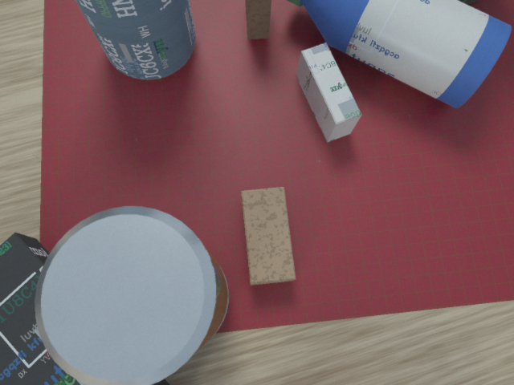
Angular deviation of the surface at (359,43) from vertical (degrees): 12
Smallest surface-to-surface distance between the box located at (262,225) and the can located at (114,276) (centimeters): 1.4
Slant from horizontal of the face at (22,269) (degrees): 0
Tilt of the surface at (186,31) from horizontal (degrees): 90
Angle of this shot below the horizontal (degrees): 76
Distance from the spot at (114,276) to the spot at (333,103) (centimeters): 17.6
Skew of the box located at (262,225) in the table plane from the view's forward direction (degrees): 11
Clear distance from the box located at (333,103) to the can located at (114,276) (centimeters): 11.1
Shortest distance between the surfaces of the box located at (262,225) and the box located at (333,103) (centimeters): 4.9
